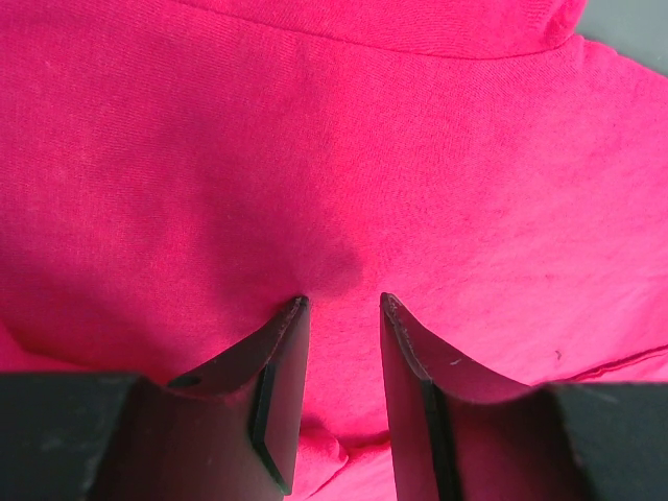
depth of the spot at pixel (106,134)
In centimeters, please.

9.3 centimeters.

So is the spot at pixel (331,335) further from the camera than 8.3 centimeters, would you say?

Yes.

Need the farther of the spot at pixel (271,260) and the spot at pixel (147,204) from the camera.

The spot at pixel (271,260).

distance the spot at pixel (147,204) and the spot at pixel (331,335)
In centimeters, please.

8.7 centimeters.

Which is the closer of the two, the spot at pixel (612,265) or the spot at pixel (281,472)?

The spot at pixel (281,472).

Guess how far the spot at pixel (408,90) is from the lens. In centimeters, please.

12.6 centimeters.

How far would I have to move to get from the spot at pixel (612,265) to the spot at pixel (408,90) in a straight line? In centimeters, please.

20.3 centimeters.

